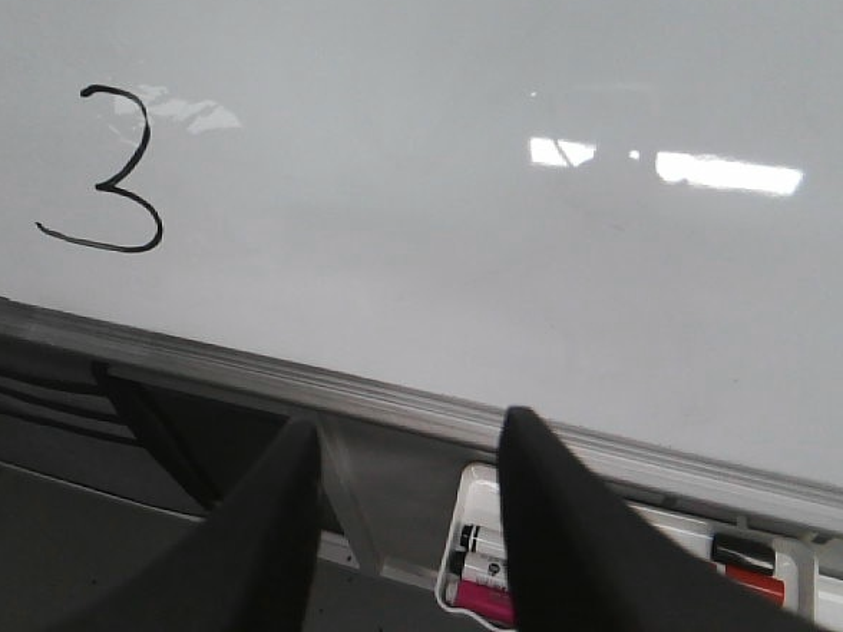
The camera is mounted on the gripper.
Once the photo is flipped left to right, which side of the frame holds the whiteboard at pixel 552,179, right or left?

Left

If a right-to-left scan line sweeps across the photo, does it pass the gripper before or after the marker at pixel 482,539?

After

